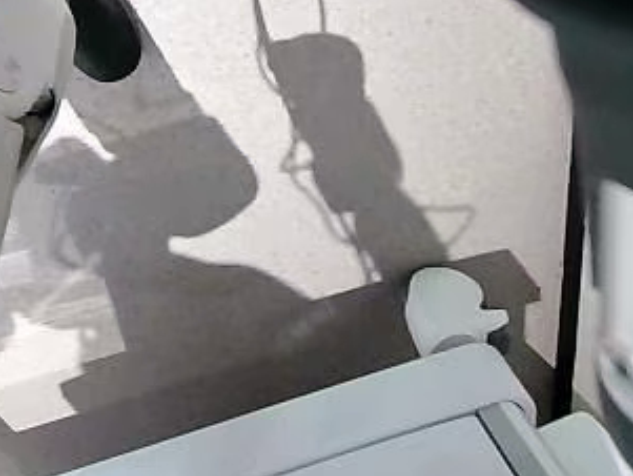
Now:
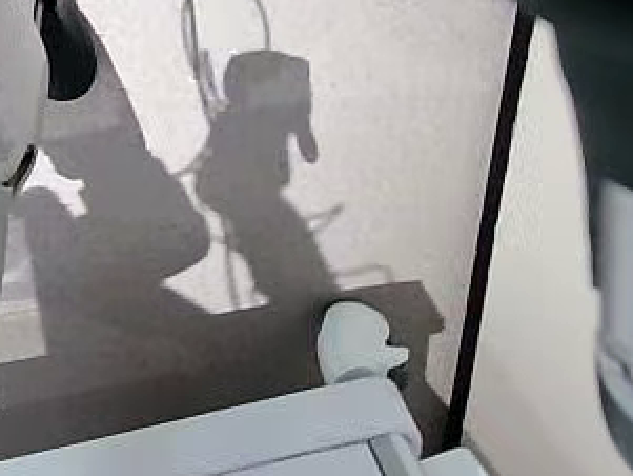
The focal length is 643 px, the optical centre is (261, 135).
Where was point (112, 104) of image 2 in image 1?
[161, 84]
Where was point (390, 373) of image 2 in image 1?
[489, 338]
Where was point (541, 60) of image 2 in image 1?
out of view
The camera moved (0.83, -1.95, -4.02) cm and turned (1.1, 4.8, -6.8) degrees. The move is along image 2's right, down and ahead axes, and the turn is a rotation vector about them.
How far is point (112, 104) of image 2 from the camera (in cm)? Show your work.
Match in image 1: (161, 84)
Lens distortion: small
With the camera's turn undone = (161, 84) rotated by (-1.1, -4.8, 6.8) degrees = (111, 81)
Disparity in y = 81 − 104 = -23 px
Pixels from centre = 81 − 135 = -54 px
Depth = (focal length × move down − pixels from centre × move ahead) ÷ disparity = (643 × (-1.95) − (-54) × (-4.02)) ÷ (-23) = (-1253.85 − 217.08) ÷ (-23) = -1470.93 ÷ (-23) = 64.0 cm
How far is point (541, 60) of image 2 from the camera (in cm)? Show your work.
Match in image 1: out of view, so can't triangulate
Depth ≈ 68.7 cm
